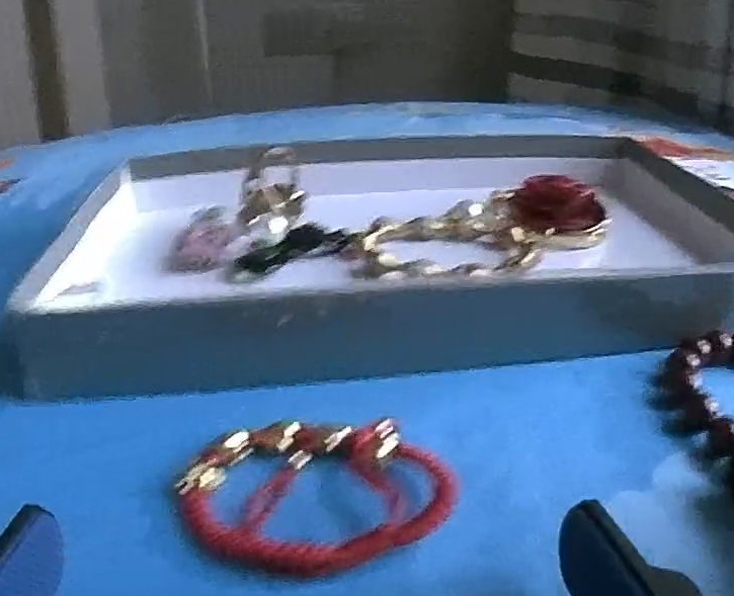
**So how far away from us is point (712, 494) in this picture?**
14.3 centimeters.

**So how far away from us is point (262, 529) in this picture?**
13.7 centimeters.

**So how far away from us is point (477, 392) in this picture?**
18.6 centimeters.

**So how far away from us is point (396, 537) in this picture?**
13.2 centimeters.

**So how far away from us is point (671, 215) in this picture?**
30.2 centimeters.

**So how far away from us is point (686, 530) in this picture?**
13.3 centimeters.

